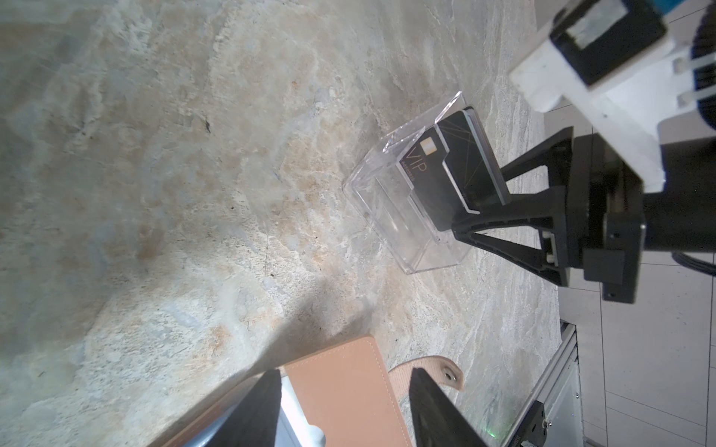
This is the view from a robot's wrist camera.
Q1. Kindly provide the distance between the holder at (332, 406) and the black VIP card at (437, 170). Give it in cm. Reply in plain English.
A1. distance from the holder at (332, 406) to the black VIP card at (437, 170) is roughly 16.9 cm

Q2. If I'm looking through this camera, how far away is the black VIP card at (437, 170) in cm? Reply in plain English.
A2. The distance from the camera to the black VIP card at (437, 170) comes out to 18.0 cm.

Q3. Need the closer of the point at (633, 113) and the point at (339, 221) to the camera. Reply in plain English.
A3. Between the point at (633, 113) and the point at (339, 221), the lens is nearest to the point at (633, 113).

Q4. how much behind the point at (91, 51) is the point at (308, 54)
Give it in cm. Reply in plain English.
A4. Subtracting the depth of the point at (91, 51) from that of the point at (308, 54) gives 5.9 cm.

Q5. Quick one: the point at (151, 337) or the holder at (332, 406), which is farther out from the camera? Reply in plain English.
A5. Comparing the holder at (332, 406) with the point at (151, 337), the object at greater depth is the holder at (332, 406).

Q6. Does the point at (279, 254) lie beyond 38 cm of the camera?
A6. no

